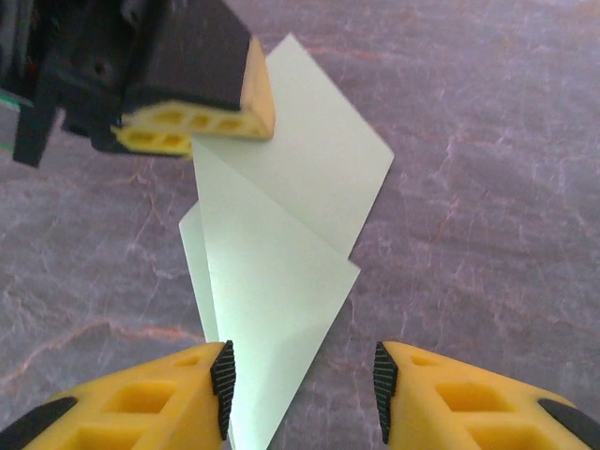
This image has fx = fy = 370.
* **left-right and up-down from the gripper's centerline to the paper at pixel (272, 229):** 1.4 cm to the left / 0.0 cm up
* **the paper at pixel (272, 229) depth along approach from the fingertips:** 7.3 cm
